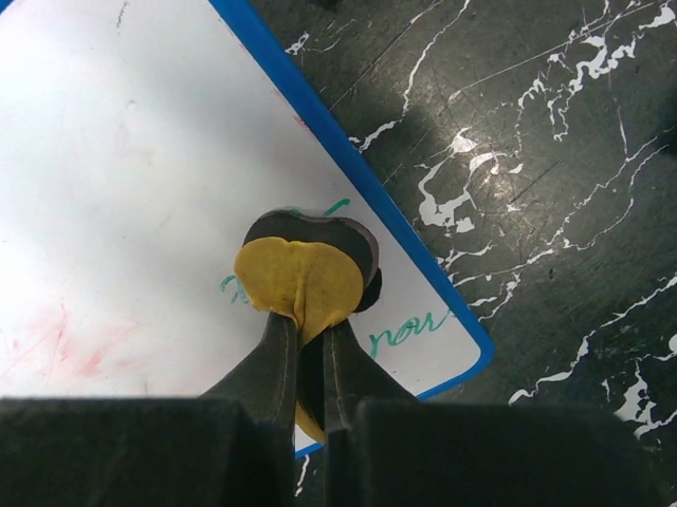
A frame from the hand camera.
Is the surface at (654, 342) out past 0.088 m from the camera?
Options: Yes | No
Yes
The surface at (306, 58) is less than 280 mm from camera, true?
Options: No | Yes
Yes
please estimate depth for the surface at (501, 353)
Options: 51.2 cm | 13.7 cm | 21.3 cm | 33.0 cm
21.3 cm
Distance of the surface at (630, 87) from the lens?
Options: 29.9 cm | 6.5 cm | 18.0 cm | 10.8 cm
18.0 cm
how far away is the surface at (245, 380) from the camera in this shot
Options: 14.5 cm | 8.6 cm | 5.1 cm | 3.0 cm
8.6 cm
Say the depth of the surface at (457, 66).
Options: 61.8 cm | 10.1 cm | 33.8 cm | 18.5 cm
18.5 cm
